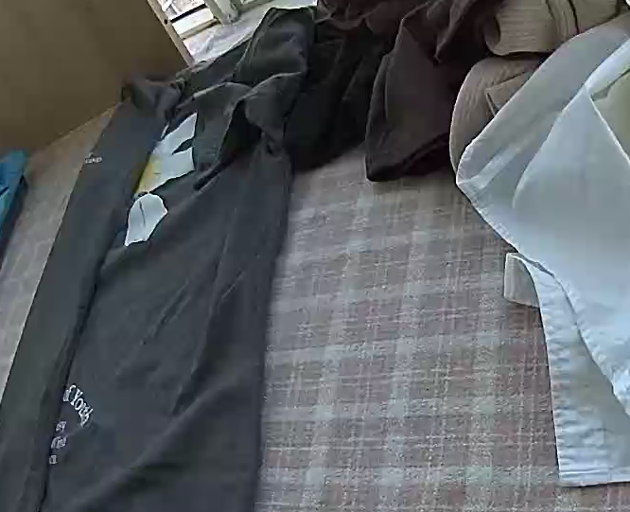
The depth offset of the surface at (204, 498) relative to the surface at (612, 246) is 3.4 inches.
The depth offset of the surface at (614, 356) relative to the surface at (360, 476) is -2.4 inches.
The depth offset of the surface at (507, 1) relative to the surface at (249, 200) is -5.4 inches.
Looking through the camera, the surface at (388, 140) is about 16.8 inches away.
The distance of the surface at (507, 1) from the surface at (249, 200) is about 9.5 inches.
